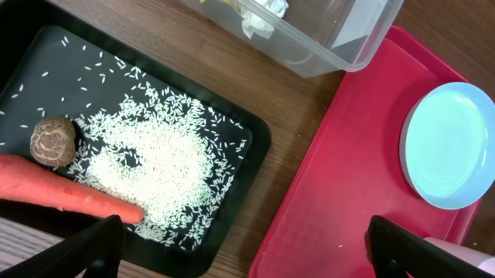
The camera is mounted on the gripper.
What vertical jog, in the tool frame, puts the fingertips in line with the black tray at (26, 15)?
7.5 cm up

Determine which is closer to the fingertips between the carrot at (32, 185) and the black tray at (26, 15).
the carrot

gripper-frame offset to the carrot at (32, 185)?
19.5 cm to the left, 6.4 cm down and 11.2 cm forward

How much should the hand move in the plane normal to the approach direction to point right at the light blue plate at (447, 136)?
30.5 cm to the right and 8.9 cm down

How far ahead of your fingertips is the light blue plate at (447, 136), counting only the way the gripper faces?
27.2 cm

